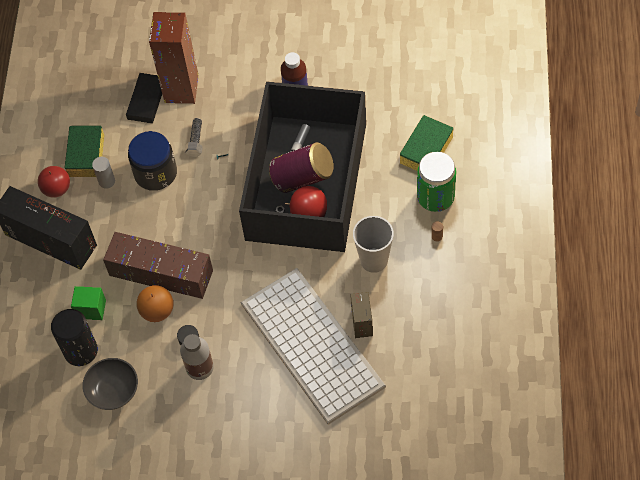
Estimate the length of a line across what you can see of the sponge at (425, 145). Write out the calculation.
Real span ≈ 11.3 cm
Opposite edges: (412, 168), (440, 122)
Span in pixels = √((440 - 412)² + (168 - 122)²) = 54 px
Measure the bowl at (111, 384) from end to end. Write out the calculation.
Real span ≈ 10.1 cm
Opposite edges: (83, 384), (137, 384)
Span in pixels = 137 - 83 = 54 px
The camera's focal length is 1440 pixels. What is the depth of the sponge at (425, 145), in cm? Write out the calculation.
Distance from the camera = focal length × real span / span in pixels = 1440 × 11.3 / 54 = 301.3 cm
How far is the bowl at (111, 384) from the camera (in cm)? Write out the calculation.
Distance from the camera = focal length × real span / span in pixels = 1440 × 10.1 / 54 = 269.3 cm
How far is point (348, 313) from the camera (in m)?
2.765
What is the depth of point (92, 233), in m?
2.819
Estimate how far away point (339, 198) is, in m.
2.884
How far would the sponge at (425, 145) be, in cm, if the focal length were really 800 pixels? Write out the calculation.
Distance from the camera = focal length × real span / span in pixels = 800 × 11.3 / 54 = 167.4 cm
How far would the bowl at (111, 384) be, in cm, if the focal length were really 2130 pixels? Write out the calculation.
Distance from the camera = focal length × real span / span in pixels = 2130 × 10.1 / 54 = 398.4 cm
